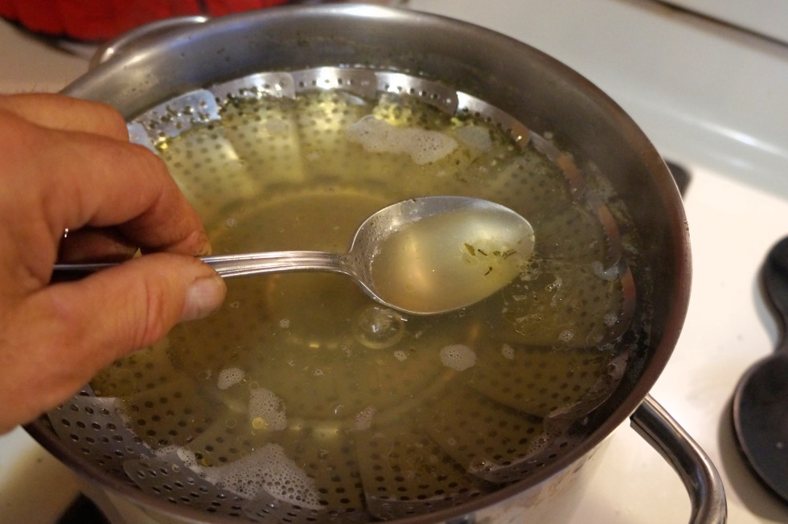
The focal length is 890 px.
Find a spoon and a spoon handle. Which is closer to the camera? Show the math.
Spoon: pixel (408, 254), depth ~ 34.1 cm
Spoon handle: pixel (248, 263), depth ~ 29.7 cm
Depths: 29.7 < 34.1
Answer: spoon handle
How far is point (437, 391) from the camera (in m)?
0.314
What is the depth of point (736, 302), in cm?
37.5
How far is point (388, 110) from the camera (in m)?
0.391
